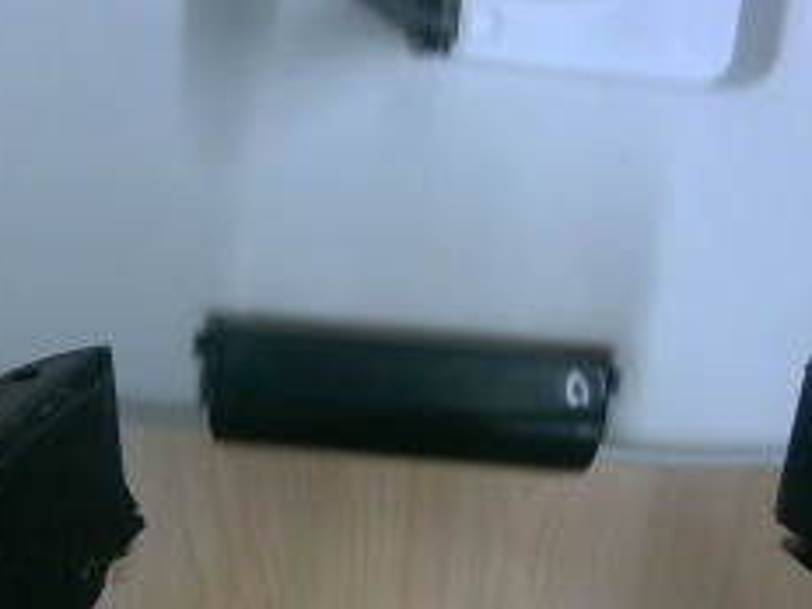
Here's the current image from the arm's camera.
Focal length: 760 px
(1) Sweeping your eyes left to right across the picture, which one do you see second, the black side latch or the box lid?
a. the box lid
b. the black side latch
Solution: b
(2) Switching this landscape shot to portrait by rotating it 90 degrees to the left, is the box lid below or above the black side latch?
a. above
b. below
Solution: b
